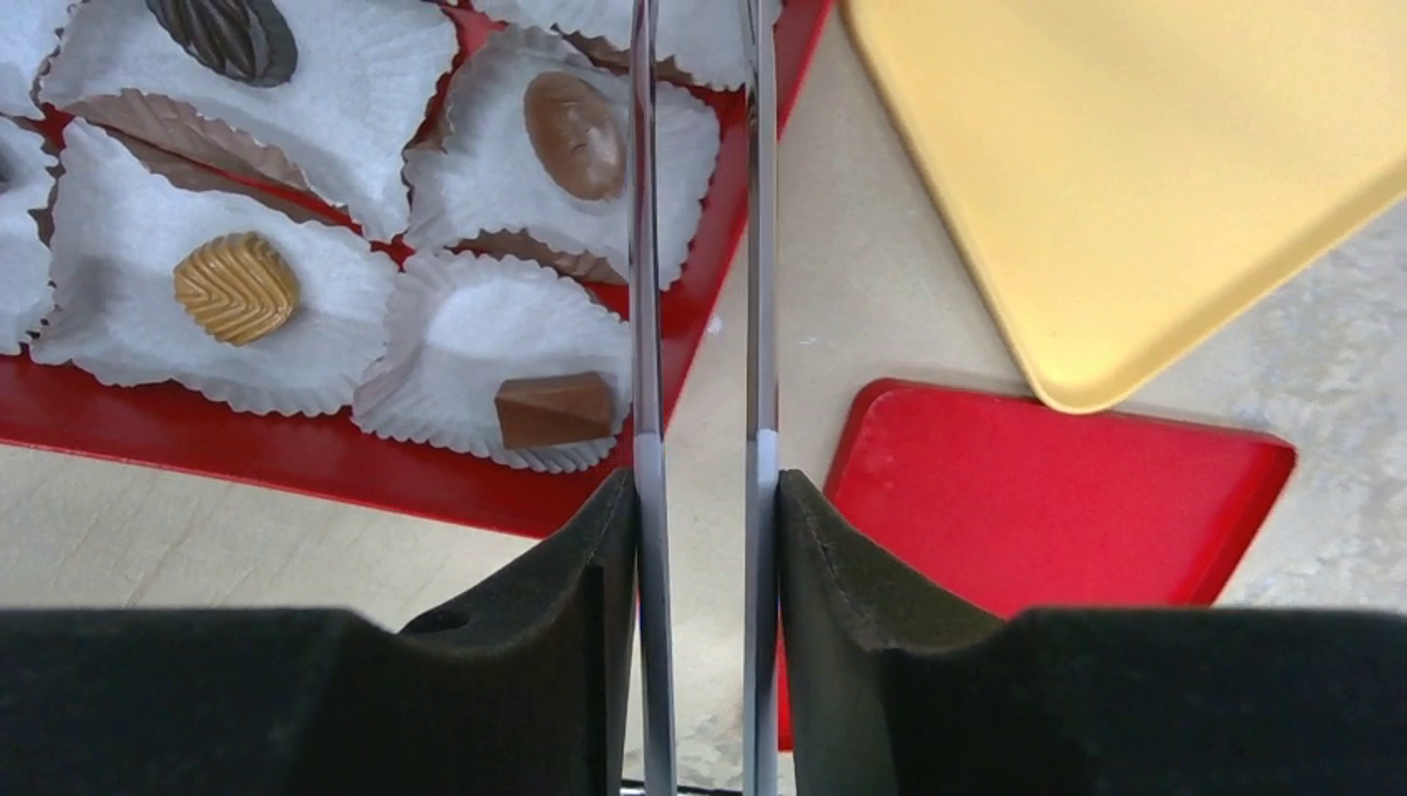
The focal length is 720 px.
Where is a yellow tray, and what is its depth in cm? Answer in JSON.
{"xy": [1160, 140], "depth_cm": 26.9}
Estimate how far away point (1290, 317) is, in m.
0.327
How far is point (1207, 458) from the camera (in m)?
0.350
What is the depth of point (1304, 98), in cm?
27.5
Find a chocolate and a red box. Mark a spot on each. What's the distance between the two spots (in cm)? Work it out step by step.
Chocolate: pixel (573, 131), depth ≈ 20.6 cm
Red box: pixel (153, 427), depth ≈ 19.0 cm
Gap in the image plane ≈ 13.8 cm
Depth gap = 20.6 - 19.0 = 1.6 cm
Straight-line distance = √(gap in the image plane² + depth gap²) = √(13.8² + 1.6²) = 13.9 cm
